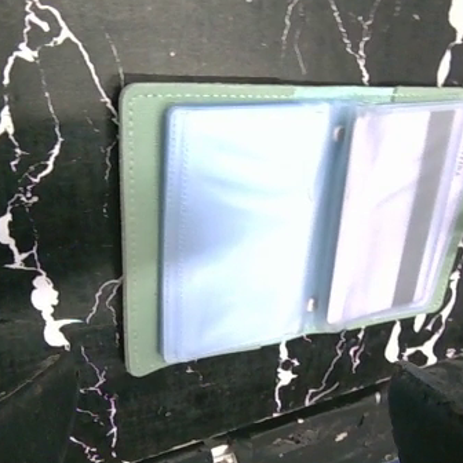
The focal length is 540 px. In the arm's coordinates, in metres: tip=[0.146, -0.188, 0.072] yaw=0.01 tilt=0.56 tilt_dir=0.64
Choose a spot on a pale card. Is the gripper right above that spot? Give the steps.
Pale card: pixel (398, 214)
Where the gripper would land: (165, 284)
Gap right in the image ≈ 0.099 m
Gap up in the image ≈ 0.009 m
Image right, in the arm's axes = (cos(yaw), sin(yaw)) = (cos(0.01), sin(0.01)) = (1.000, 0.010)
Image up, in the arm's axes = (-sin(yaw), cos(yaw)) = (-0.010, 1.000)
Move = gap right · image right + gap up · image up = 0.099 · (1.000, 0.010) + 0.009 · (-0.010, 1.000) = (0.099, 0.010) m
New position = tip + move = (0.146, -0.188) + (0.099, 0.010) = (0.245, -0.178) m
Length of the move = √(0.099² + 0.010²) = 0.100 m
Lined up (within 0.02 m)? 0.100 ≥ 0.02, so no
